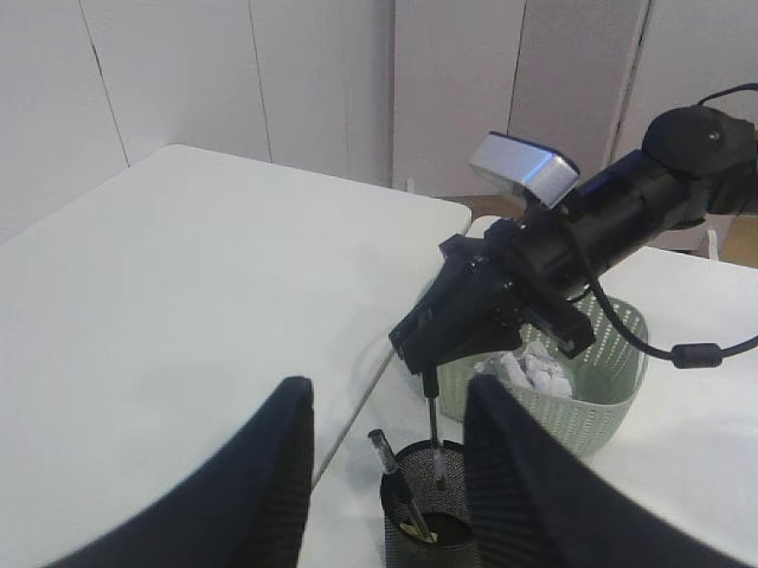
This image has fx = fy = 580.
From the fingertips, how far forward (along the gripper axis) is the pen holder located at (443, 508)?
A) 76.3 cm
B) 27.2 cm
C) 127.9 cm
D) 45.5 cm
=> B)
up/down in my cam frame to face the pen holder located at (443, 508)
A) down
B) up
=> A)
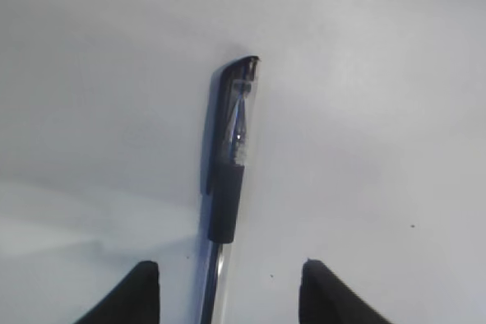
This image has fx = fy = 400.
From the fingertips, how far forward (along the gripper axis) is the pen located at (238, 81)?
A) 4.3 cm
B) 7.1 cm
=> A)
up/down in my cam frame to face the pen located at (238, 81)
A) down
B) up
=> B)
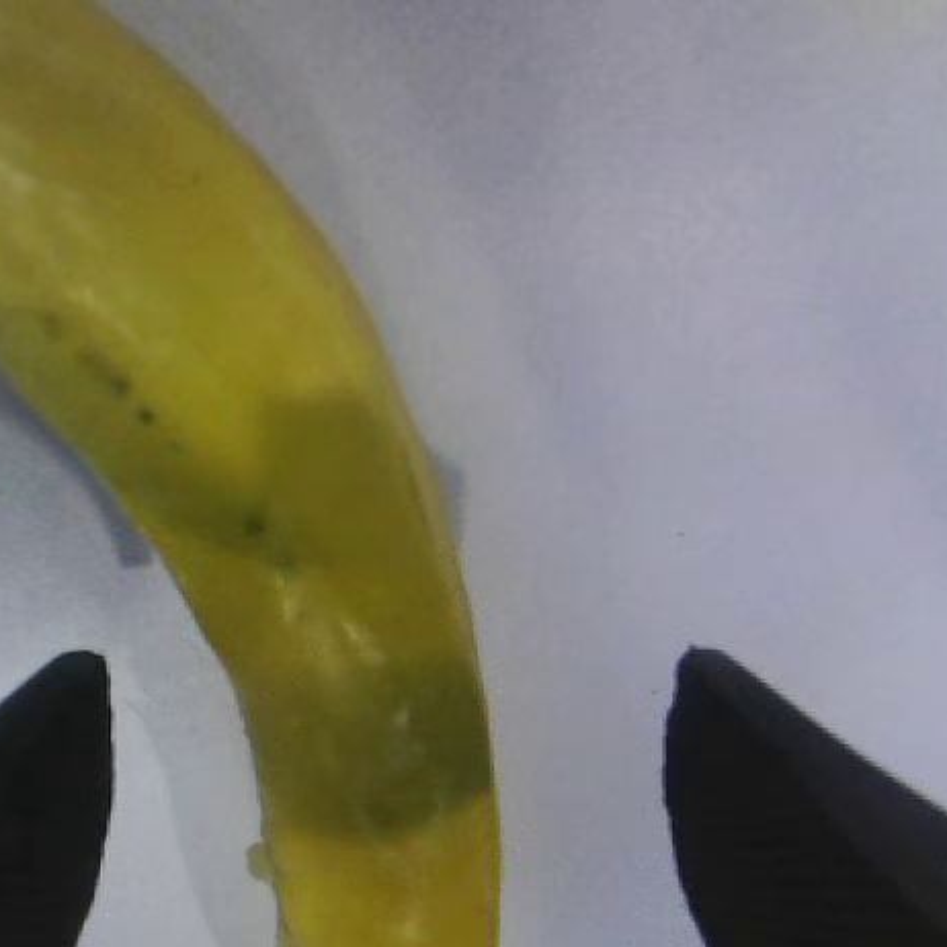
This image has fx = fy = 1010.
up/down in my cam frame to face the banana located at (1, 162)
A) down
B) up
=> B)
